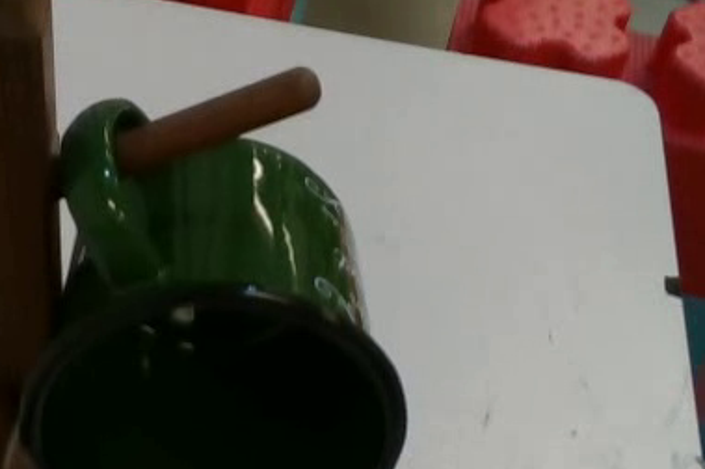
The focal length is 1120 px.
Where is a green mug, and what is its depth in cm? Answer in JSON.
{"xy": [211, 376], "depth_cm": 31.9}
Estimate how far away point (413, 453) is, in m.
0.55
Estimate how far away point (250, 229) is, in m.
0.26
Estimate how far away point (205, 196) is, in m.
0.27
